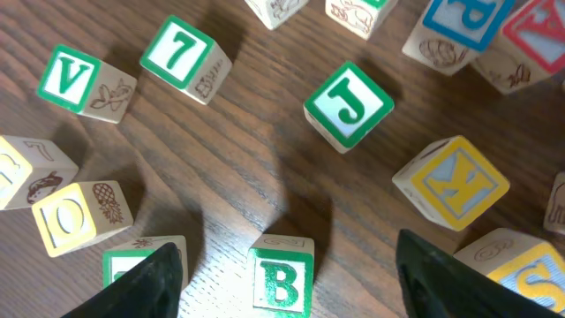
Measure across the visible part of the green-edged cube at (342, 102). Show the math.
True size ≈ 2.9 cm
Edge pixels: (324, 84), (370, 130)
Size in pixels = √((370 - 324)² + (130 - 84)²) = 65 px
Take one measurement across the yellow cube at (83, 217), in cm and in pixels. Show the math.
True size ≈ 3.2 cm
Edge pixels: (70, 184), (93, 242)
Size in pixels = √((93 - 70)² + (242 - 184)²) = 62 px
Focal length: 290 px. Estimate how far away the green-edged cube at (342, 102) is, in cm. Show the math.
Depth = focal length · true size / size in pixels = 290 · 2.9 / 65 = 12.9 cm
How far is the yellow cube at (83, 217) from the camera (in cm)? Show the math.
Depth = focal length · true size / size in pixels = 290 · 3.2 / 62 = 15.0 cm
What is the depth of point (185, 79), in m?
0.140
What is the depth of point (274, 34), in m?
0.167
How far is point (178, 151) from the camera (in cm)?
17.0
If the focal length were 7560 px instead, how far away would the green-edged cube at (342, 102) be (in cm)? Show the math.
Depth = focal length · true size / size in pixels = 7560 · 2.9 / 65 = 337.3 cm
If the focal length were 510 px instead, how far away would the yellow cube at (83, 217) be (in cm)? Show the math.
Depth = focal length · true size / size in pixels = 510 · 3.2 / 62 = 26.3 cm
